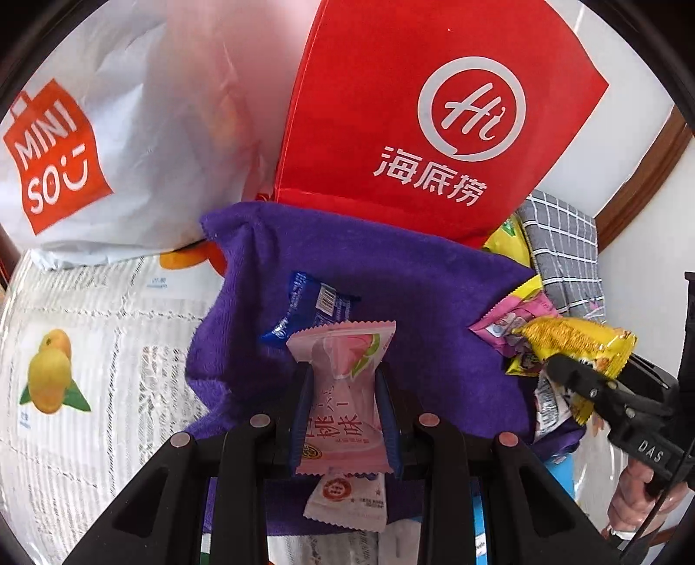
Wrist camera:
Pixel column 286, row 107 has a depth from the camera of 7.8 inches.
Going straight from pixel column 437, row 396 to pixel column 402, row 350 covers 1.7 inches.
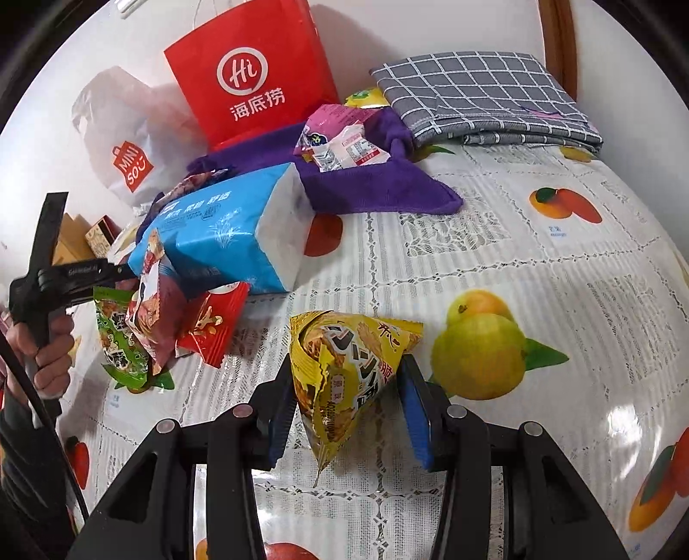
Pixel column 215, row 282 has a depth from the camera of 7.0 inches.
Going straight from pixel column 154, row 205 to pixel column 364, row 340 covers 13.7 inches.
